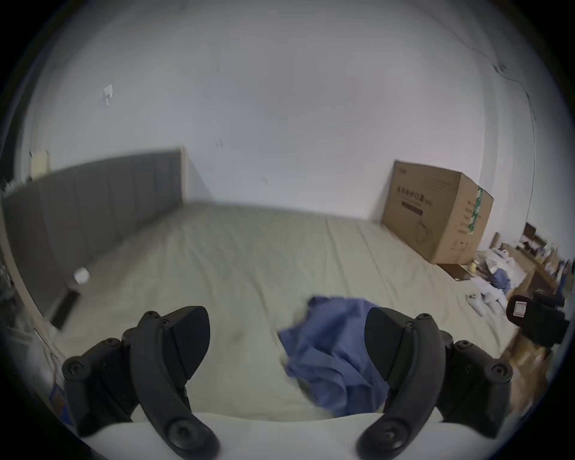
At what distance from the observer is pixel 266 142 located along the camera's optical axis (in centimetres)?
98.8

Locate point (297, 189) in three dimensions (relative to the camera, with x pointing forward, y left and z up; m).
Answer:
(1.121, -0.067, 0.280)

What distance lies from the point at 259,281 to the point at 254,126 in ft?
3.119

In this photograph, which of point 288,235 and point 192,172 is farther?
point 192,172

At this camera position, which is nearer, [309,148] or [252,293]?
[252,293]

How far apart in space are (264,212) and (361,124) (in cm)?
88.5

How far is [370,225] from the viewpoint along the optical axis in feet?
3.546

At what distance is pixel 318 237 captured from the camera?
2.597ft

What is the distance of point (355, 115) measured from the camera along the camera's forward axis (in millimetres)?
913

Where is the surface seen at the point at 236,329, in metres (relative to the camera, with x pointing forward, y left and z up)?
(0.307, 0.108, -0.206)

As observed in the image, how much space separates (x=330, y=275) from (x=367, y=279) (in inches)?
5.18

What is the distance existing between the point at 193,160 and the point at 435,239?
1551 millimetres

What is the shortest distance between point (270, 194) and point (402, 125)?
1128mm

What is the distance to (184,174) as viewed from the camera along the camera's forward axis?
1.018 meters

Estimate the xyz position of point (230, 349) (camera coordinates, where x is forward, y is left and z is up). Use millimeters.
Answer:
(261, 110, -226)

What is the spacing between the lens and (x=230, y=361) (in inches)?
9.41

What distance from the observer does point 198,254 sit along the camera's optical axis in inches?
20.93

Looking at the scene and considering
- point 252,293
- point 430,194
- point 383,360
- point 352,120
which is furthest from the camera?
point 352,120

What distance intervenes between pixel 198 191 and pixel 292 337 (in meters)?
1.135

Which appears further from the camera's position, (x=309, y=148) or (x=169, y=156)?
(x=309, y=148)

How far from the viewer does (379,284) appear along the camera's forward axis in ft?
1.630

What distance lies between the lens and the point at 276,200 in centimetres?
114.6

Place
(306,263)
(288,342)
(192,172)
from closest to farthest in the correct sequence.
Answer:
(288,342), (306,263), (192,172)
